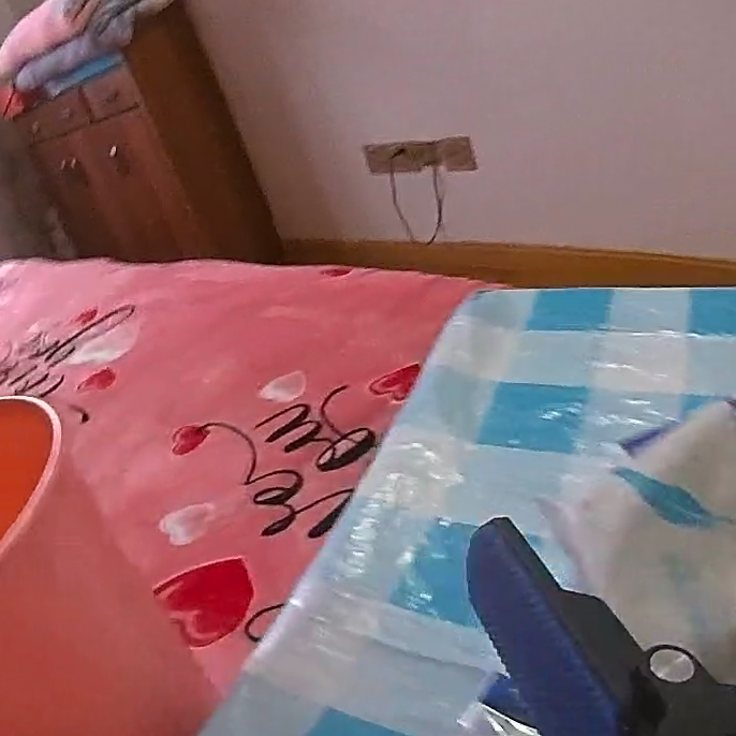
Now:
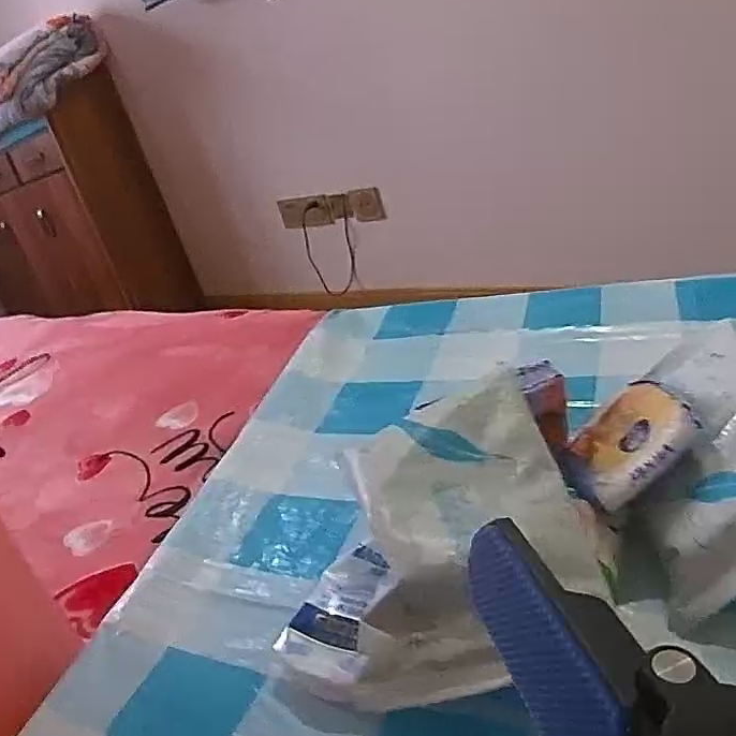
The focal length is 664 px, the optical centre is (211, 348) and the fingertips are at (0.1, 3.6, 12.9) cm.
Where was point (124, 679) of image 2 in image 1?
out of view
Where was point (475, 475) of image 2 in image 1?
[704, 543]
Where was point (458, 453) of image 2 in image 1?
[686, 515]
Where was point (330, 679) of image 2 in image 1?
out of view
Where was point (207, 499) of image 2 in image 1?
[357, 519]
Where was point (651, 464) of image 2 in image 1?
out of view
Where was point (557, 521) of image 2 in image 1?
out of view
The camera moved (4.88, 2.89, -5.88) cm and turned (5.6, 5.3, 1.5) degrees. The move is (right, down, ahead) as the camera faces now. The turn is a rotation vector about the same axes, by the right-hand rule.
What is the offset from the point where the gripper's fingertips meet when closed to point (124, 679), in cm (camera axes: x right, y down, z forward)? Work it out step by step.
Match in image 1: out of view, so can't triangulate
Depth ≈ 27.5 cm
Right of the camera ≈ -4.0 cm
Down from the camera ≈ 15.2 cm
From the fingertips = (right, down, depth) − fingertips = (-4.0, 15.2, 27.5) − (0.1, 3.6, 12.9) = (-4.1, 11.6, 14.6) cm
If I closed now, would that point be between the fingertips? no
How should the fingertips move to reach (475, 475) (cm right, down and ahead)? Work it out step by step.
Match in image 1: (704, 543)
Lens distortion: too large to triangulate
Depth ≈ 23.2 cm
Right of the camera ≈ 9.9 cm
Down from the camera ≈ 4.8 cm
From the fingertips = (right, down, depth) − fingertips = (9.9, 4.8, 23.2) − (0.1, 3.6, 12.9) = (9.8, 1.2, 10.3) cm
If I closed now, would that point be between the fingertips? no
